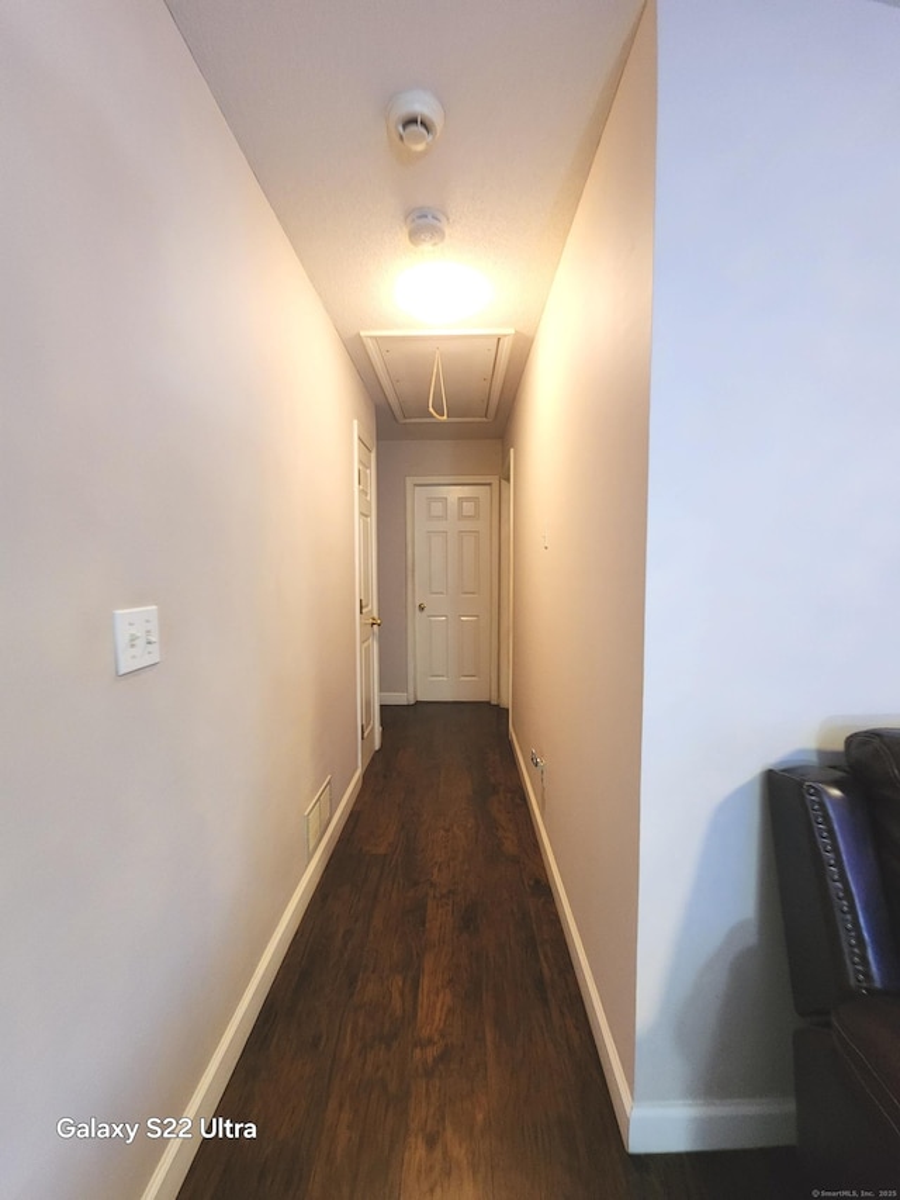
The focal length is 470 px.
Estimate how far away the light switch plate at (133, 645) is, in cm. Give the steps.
Endpoints: (135, 607), (135, 673)
Real span: about 11.9 cm
Apparent span = 673 - 607 = 66 px
Depth = focal length * real span / apparent span = 470 * 11.9 / 66 = 84.7 cm
